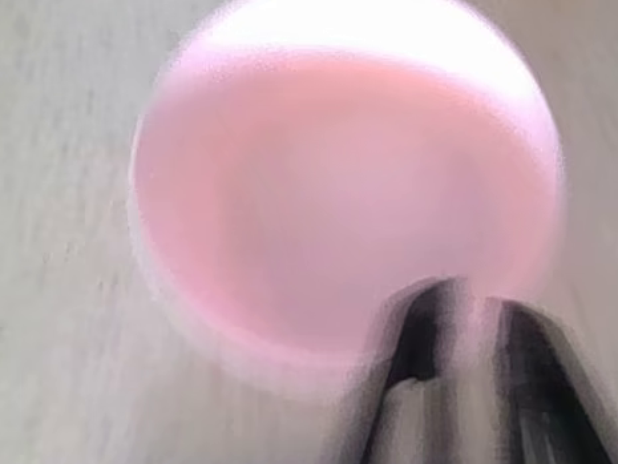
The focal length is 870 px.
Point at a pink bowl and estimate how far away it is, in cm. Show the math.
Pixel: (344, 169)
Edge pixels: (134, 219), (553, 122)
Apparent size = sqrt((553 - 134)^2 + (219 - 122)^2) = 430 px
Real size: about 13.0 cm
Depth = focal length * real size / apparent size = 870 * 13.0 / 430 = 26.3 cm
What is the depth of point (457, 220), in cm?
27.3
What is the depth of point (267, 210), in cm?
27.6
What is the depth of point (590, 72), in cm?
30.2
